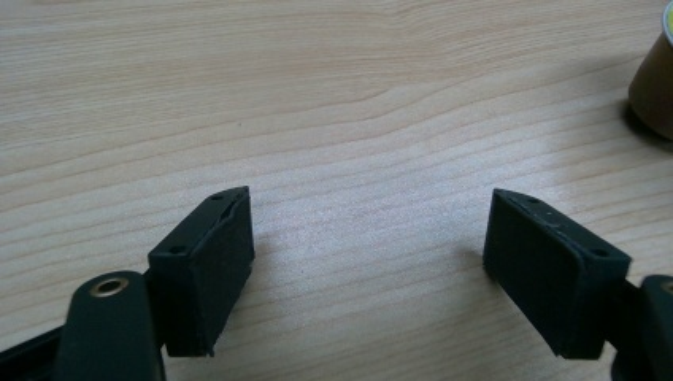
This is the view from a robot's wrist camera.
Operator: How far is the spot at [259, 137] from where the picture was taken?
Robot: Looking through the camera, the spot at [259, 137] is about 127 millimetres away.
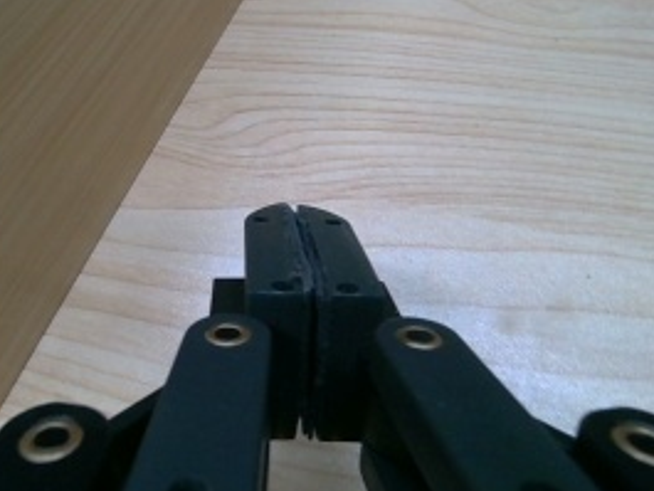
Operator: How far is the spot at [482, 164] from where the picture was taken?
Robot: Looking through the camera, the spot at [482, 164] is about 157 millimetres away.
